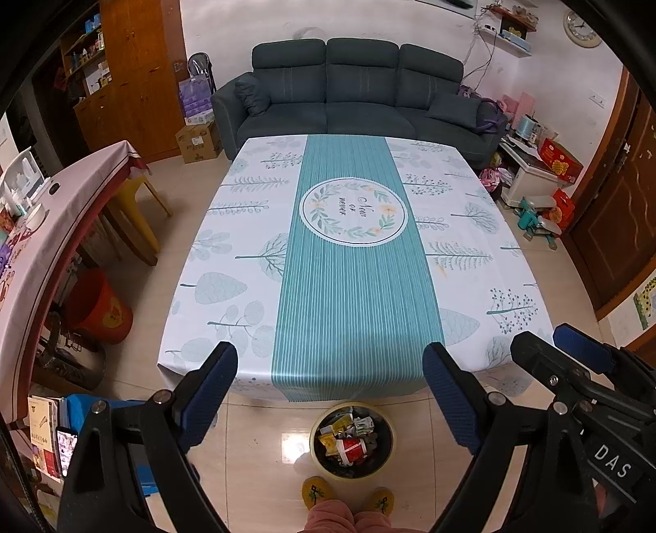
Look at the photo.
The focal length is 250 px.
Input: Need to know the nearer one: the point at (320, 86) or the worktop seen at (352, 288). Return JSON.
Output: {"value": "worktop seen at (352, 288)"}
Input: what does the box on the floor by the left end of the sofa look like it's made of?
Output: it looks like brown cardboard.
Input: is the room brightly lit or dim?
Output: brightly lit
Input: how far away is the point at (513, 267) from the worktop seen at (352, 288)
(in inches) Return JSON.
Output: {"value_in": 13}
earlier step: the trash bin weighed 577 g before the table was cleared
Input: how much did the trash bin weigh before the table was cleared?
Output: 577 g
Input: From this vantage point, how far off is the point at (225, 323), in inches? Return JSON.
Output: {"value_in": 13}
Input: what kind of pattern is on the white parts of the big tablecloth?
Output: it has pale blue-green leaves and sprigs printed on it.
